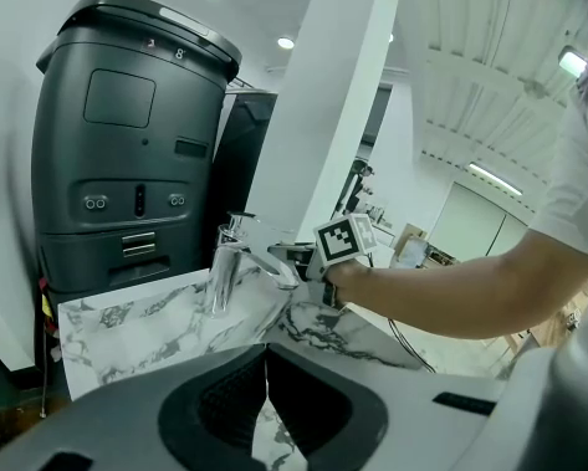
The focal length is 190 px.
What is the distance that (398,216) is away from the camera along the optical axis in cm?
488.1

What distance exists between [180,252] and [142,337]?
47.0 cm

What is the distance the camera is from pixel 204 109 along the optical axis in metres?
0.474

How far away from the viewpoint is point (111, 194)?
0.333 metres

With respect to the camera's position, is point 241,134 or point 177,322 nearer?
point 177,322

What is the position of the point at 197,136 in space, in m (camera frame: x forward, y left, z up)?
(0.490, 0.280, 0.309)

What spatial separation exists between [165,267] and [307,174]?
0.567 meters

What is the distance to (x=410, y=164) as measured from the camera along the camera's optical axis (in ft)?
15.114

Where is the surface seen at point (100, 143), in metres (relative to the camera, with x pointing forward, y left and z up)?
(0.271, 0.421, 0.227)

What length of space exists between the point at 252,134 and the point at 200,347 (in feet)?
2.688

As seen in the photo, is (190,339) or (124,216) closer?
(190,339)

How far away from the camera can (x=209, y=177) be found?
626mm

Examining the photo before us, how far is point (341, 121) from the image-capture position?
48.1 cm

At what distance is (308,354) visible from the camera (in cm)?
41.4

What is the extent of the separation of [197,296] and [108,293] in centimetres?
14.1

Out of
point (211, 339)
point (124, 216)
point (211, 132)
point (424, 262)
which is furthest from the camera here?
point (424, 262)

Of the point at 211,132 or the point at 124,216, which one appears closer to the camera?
the point at 124,216

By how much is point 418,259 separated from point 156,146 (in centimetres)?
559.2

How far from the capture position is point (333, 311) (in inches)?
15.58

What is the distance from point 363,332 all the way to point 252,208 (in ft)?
1.693

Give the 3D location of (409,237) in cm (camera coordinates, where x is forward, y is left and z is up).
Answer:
(478.5, -309.7, -1.7)

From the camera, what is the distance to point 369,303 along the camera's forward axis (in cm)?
28.4

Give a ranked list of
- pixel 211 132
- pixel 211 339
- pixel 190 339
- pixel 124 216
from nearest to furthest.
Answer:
pixel 190 339 → pixel 211 339 → pixel 124 216 → pixel 211 132
